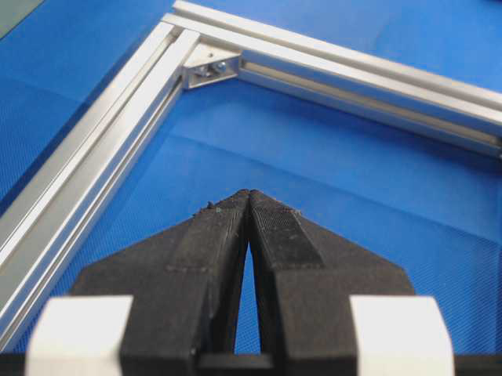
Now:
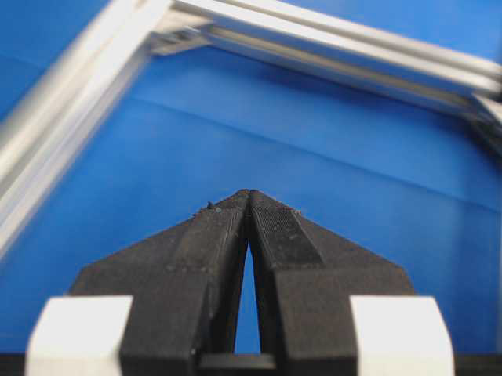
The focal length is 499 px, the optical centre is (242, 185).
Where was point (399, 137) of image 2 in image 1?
[431, 176]
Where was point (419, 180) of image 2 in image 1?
[452, 221]
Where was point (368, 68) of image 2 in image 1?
[399, 105]
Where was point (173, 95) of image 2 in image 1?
[204, 131]
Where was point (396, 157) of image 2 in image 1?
[428, 196]
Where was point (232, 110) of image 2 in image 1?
[263, 147]
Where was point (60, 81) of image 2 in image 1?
[95, 116]
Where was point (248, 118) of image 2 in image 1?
[279, 155]
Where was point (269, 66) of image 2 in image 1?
[299, 102]
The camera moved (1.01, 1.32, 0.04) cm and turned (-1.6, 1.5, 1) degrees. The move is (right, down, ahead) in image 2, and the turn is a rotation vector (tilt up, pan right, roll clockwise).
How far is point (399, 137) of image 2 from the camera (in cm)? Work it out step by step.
In image 1: (431, 176)
Lens distortion: small
Corrected for the turn = (431, 176) rotated by (1.6, -1.5, -1) degrees = (416, 159)
Shift in y = 159 - 137 = 22 px
Pixels from centre = 159 - 185 = -26 px
Depth = (focal length * move down - pixels from centre * move ahead) / shift = (499 * 1.32 - (-26) * 0.04) / 22 = (658.68 - (-1.04)) / 22 = 659.72 / 22 = 30.0 cm
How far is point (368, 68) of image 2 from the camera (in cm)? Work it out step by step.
In image 1: (399, 105)
Lens distortion: small
Corrected for the turn = (399, 105) rotated by (1.6, -1.5, -1) degrees = (384, 89)
Shift in y = 89 - 68 = 21 px
Pixels from centre = 89 - 185 = -96 px
Depth = (focal length * move down - pixels from centre * move ahead) / shift = (499 * 1.32 - (-96) * 0.04) / 21 = (658.68 - (-3.84)) / 21 = 662.52 / 21 = 31.5 cm
